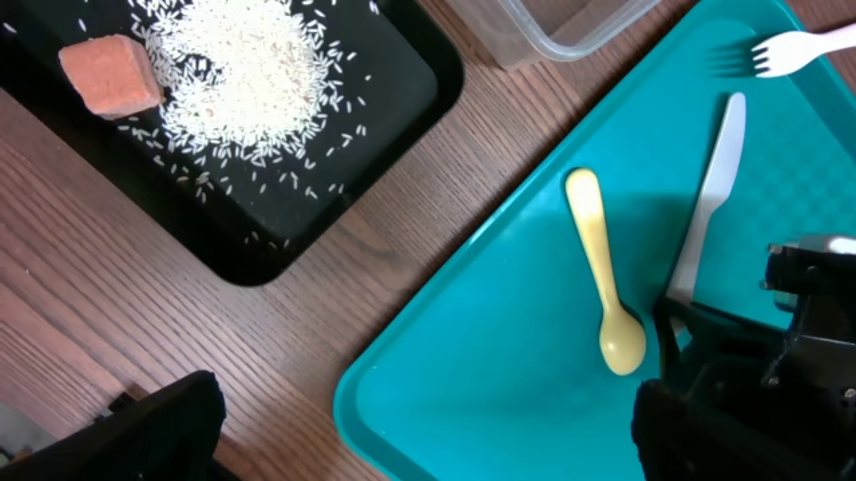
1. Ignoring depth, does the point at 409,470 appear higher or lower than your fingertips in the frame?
lower
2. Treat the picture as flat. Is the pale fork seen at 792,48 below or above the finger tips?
above
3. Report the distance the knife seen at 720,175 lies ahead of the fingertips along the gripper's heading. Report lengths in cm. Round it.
22 cm
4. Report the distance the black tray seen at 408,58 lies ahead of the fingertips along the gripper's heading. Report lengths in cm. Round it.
22 cm
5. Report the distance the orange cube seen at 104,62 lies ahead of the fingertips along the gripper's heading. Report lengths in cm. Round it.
18 cm
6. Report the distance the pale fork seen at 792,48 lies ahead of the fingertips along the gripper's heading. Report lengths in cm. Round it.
23 cm
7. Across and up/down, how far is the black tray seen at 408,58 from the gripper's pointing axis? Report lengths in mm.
left 13 mm; up 56 mm
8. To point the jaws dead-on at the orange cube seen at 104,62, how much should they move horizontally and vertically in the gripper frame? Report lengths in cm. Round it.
left 18 cm; up 6 cm
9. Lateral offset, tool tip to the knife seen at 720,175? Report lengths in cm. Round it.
right 21 cm
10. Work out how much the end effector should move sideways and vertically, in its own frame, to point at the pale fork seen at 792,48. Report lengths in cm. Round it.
right 23 cm; up 6 cm
